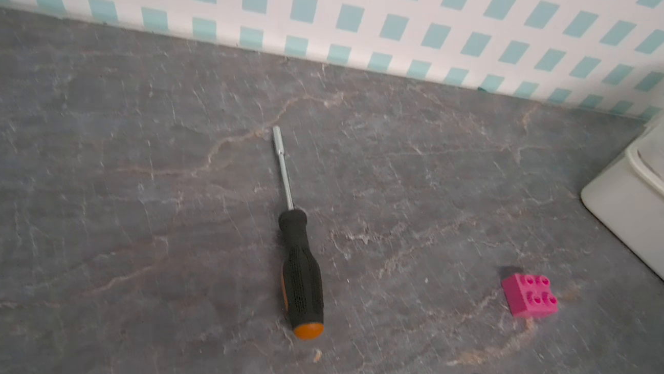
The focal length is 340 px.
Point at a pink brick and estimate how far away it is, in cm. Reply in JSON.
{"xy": [531, 299], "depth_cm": 29.3}
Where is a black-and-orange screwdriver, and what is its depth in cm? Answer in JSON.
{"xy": [299, 269], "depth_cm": 25.6}
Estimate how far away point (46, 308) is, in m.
0.235
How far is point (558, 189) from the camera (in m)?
0.407
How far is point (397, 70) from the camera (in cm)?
48.7
